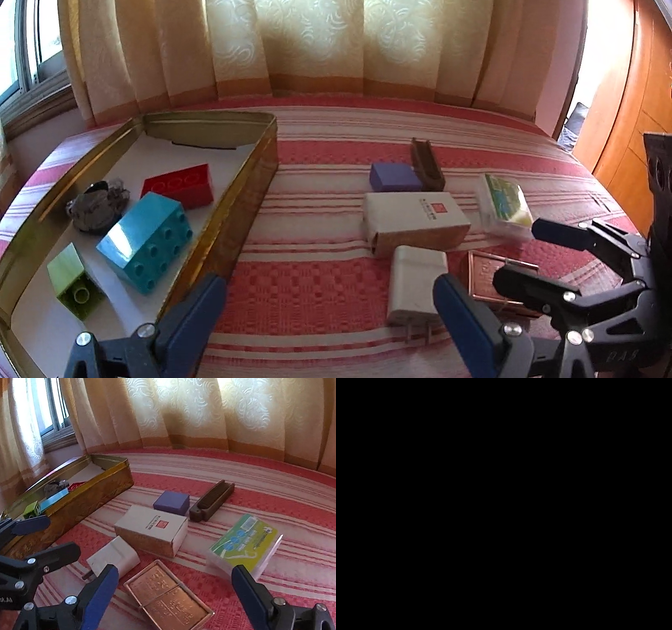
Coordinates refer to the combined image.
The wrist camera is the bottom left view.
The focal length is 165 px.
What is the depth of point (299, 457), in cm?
31.0
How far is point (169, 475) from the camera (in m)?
0.323
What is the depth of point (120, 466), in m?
0.265
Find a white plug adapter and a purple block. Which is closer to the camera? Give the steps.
White plug adapter: at (113, 556), depth: about 15.6 cm
Purple block: at (172, 503), depth: about 21.4 cm
Compare the depths: 15.6 < 21.4
Answer: white plug adapter
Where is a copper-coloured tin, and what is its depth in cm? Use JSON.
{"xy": [169, 601], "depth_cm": 12.0}
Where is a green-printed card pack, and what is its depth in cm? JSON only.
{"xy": [245, 549], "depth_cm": 14.0}
